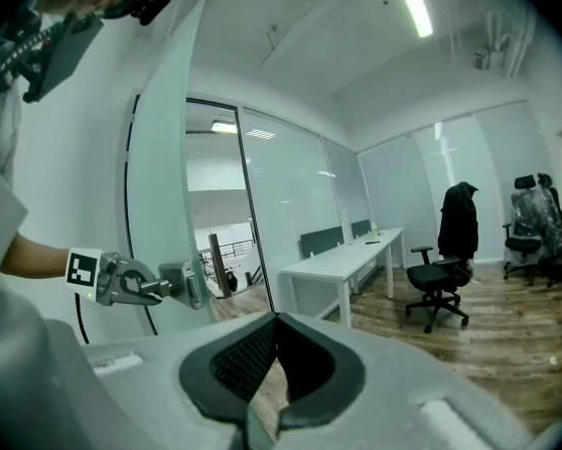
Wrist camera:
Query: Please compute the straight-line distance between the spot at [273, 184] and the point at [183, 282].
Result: Around 1.22 metres, point to point.
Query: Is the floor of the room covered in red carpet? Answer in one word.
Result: No
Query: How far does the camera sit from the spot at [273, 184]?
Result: Approximately 1.34 metres.
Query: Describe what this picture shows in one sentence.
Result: A gripper at the end of someone's arm reaches for the handle of an open glass door in an office with a white desk, black swivel chairs and a wood-look floor.
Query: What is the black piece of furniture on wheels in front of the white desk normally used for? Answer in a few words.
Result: Sitting at a desk
